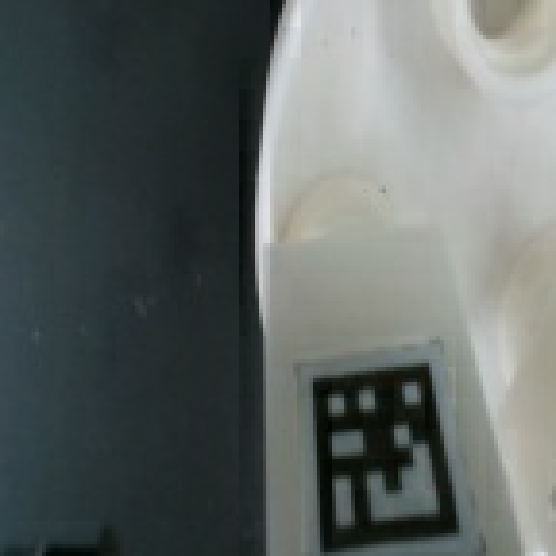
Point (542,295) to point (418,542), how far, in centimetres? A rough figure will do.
The distance is about 8cm.
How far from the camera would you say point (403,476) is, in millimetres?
92mm or so.
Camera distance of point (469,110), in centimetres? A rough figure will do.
Close to 15cm.
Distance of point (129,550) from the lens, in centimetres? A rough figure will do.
Estimated at 18cm.
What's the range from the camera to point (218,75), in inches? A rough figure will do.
Looks like 6in.
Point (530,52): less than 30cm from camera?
yes
